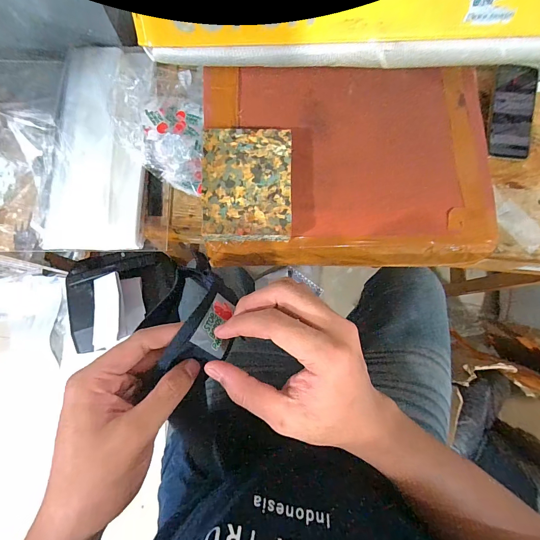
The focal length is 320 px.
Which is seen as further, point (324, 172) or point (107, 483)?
point (324, 172)

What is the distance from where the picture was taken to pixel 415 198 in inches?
16.95

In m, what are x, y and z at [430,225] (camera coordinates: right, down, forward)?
(0.210, -0.058, 0.423)

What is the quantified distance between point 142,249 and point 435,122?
46.9cm

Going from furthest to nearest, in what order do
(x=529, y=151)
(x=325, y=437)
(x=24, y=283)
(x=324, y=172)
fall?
1. (x=24, y=283)
2. (x=529, y=151)
3. (x=324, y=172)
4. (x=325, y=437)

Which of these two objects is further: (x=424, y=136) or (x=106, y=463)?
(x=424, y=136)

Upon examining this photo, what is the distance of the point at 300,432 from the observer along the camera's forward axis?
0.745 ft

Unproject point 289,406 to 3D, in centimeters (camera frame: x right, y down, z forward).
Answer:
(1.4, 9.6, 22.8)

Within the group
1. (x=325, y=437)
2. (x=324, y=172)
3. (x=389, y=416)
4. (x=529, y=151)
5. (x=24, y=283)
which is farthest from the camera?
(x=24, y=283)

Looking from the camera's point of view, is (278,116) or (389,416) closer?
(389,416)

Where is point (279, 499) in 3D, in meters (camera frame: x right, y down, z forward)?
(0.008, 0.199, 0.279)

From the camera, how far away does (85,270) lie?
2.664 ft

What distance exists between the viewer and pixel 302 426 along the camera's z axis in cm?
22.6

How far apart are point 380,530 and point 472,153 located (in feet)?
1.483

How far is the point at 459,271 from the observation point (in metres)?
1.153

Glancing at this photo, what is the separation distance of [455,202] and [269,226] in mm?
251

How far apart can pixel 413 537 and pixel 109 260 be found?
78.4cm

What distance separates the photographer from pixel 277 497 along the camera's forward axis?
281mm

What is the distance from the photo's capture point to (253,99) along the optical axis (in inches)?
17.43

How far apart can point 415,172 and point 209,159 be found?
0.275m

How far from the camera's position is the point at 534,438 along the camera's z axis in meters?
0.921

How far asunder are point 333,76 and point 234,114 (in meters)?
0.147

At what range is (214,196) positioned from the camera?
1.264 ft
